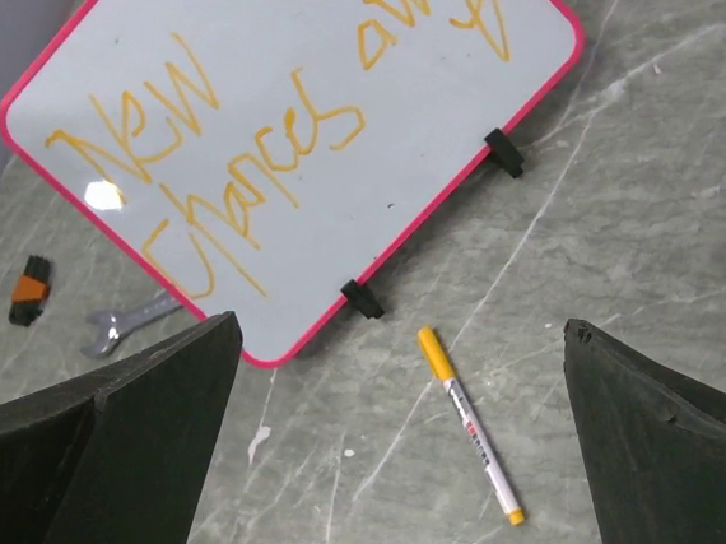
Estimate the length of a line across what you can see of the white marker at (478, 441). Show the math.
Actual size ~ 14.1 cm
Endpoints: (422, 328), (519, 523)
Apparent size = sqrt((519 - 422)**2 + (523 - 328)**2) = 218 px
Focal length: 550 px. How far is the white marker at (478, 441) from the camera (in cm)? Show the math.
Depth = focal length * actual size / apparent size = 550 * 14.1 / 218 = 35.6 cm
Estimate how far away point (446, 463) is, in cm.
37.6
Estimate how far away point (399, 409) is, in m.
0.400
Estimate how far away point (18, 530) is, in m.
0.069
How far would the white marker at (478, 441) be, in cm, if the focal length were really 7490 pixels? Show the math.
Depth = focal length * actual size / apparent size = 7490 * 14.1 / 218 = 484.4 cm
